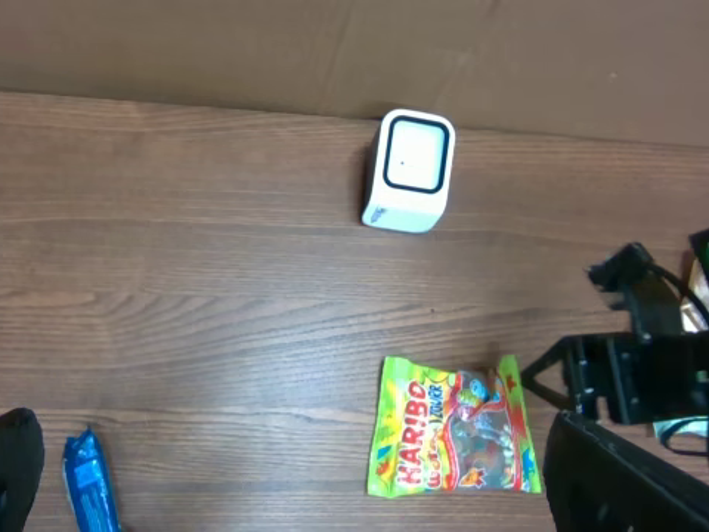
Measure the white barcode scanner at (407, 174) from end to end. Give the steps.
Actual size ~ 13.8 cm
Edges: (400, 229), (417, 111)
Size in pixels = sqrt((417 - 400)**2 + (229 - 111)**2) = 119 px
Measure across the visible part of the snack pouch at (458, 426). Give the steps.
Actual size ~ 16.5 cm
Edges: (378, 427), (527, 426)
Size in pixels = sqrt((527 - 378)**2 + (427 - 426)**2) = 149 px
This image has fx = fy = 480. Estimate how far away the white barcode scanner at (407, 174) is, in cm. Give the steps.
Depth = focal length * actual size / size in pixels = 480 * 13.8 / 119 = 55.7 cm
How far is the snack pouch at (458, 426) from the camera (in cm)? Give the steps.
Depth = focal length * actual size / size in pixels = 480 * 16.5 / 149 = 53.2 cm
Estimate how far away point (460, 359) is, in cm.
56.0
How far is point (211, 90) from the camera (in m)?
0.606
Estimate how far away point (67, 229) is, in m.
0.543
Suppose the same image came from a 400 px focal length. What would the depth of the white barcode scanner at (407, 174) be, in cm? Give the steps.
Depth = focal length * actual size / size in pixels = 400 * 13.8 / 119 = 46.4 cm
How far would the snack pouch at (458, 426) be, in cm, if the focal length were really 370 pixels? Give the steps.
Depth = focal length * actual size / size in pixels = 370 * 16.5 / 149 = 41.0 cm
